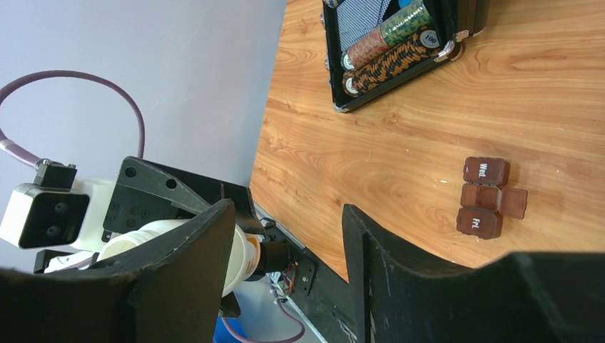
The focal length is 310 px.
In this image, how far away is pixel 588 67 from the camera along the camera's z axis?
0.281m

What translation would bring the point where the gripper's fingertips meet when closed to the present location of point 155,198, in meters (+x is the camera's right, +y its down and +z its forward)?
(-0.110, 0.005, 0.097)

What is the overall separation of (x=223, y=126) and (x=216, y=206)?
0.708m

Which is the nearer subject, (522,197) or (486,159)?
(522,197)

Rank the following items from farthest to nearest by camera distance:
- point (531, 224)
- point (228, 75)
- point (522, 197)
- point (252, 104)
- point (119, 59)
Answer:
point (252, 104) > point (228, 75) > point (119, 59) > point (531, 224) > point (522, 197)

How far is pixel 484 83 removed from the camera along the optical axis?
13.97 inches

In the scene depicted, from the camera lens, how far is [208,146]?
2.640 ft

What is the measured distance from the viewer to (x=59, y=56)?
23.37 inches

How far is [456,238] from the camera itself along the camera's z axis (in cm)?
36.8

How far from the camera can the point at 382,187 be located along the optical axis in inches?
18.33

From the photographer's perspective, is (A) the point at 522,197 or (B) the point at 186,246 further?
(A) the point at 522,197

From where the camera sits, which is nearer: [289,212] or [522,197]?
[522,197]

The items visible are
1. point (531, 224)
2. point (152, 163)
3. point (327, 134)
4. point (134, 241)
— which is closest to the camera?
point (134, 241)

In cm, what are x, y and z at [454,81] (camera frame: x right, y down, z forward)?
(19.6, -11.1, 38.5)

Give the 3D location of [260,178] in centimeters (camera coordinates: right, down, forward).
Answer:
(-10.1, 2.2, 78.9)

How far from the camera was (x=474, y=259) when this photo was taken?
0.350 m

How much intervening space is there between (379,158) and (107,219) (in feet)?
1.202

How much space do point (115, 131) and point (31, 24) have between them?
0.232 meters

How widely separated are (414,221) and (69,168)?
387mm

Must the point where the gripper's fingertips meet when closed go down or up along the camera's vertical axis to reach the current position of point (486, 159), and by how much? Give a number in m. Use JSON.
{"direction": "up", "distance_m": 0.029}

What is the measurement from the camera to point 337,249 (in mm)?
536

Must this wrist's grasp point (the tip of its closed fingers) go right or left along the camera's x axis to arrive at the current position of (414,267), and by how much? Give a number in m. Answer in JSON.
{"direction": "right", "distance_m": 0.032}

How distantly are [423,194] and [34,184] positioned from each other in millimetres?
406

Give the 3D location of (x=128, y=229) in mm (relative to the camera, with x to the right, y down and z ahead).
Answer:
(-136, 47, 242)

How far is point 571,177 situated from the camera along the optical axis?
284 millimetres

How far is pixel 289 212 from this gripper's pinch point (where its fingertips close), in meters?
0.525

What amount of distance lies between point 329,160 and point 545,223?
0.340m
